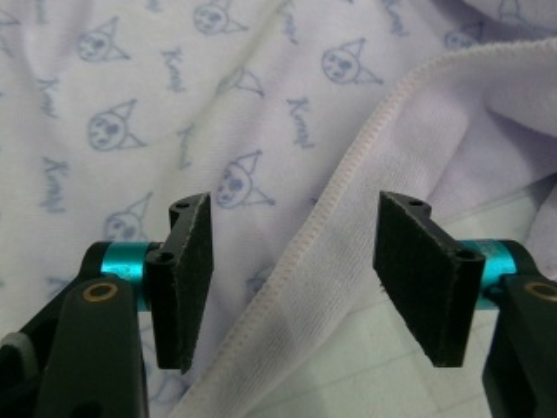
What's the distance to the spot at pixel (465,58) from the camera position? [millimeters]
131
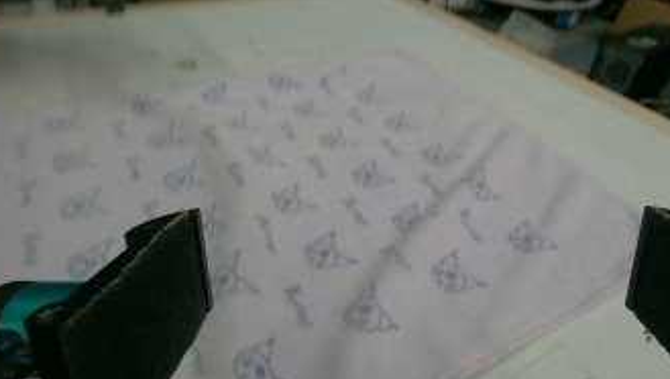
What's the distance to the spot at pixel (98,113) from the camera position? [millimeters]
374
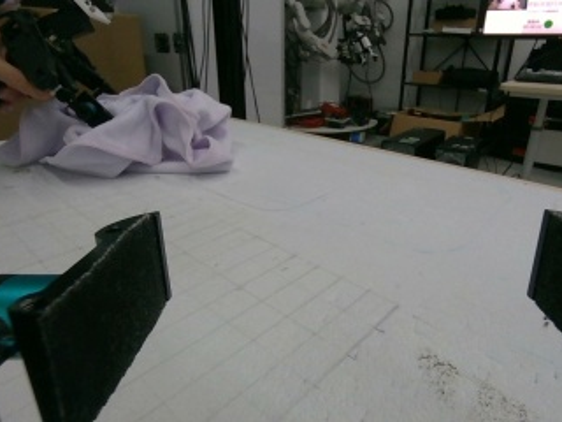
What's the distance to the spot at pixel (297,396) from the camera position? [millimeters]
154
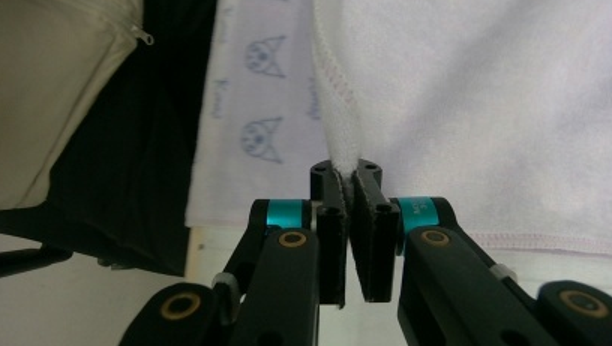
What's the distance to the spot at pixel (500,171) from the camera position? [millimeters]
173
